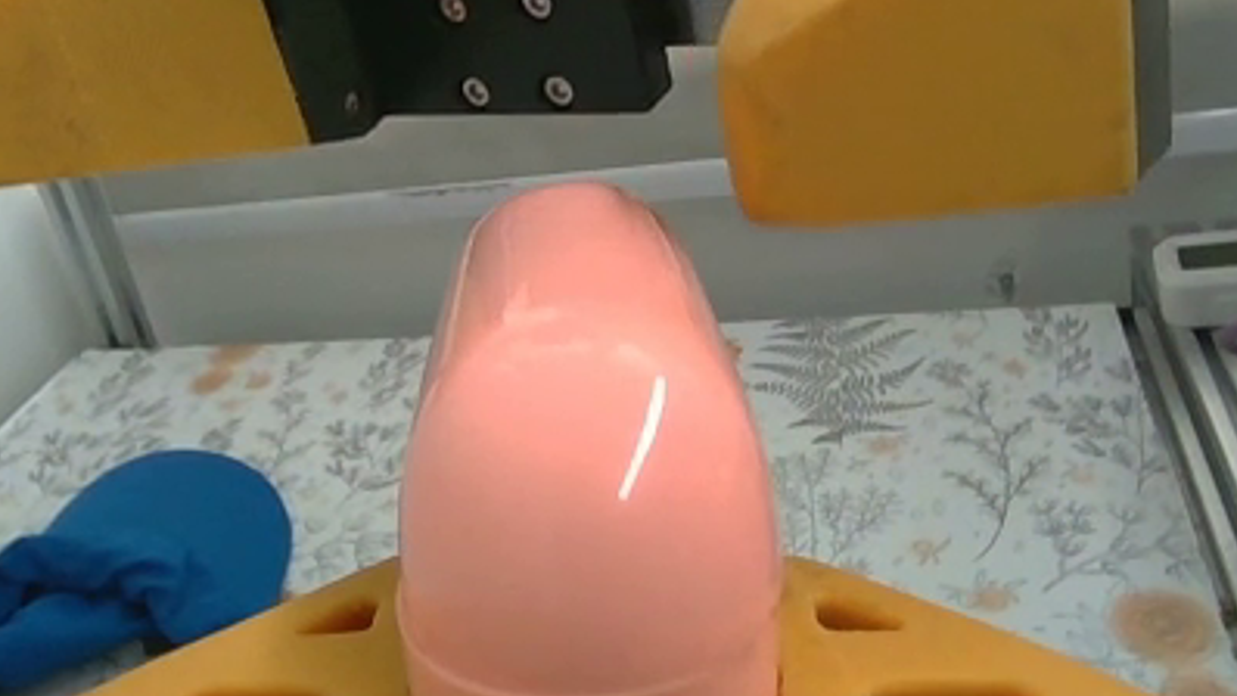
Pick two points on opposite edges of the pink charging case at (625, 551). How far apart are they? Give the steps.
Real span ≈ 2.0 cm
Edges: (402, 551), (778, 551)
Span in the image = 778 − 402 = 376 px
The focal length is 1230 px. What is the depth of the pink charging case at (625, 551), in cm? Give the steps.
Distance from the camera = focal length × real span ÷ span in the image = 1230 × 2.0 ÷ 376 = 6.5 cm
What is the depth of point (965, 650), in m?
0.072
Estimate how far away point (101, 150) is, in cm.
15.8
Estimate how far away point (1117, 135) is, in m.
0.101
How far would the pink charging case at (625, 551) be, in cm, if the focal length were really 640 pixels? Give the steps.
Distance from the camera = focal length × real span ÷ span in the image = 640 × 2.0 ÷ 376 = 3.4 cm
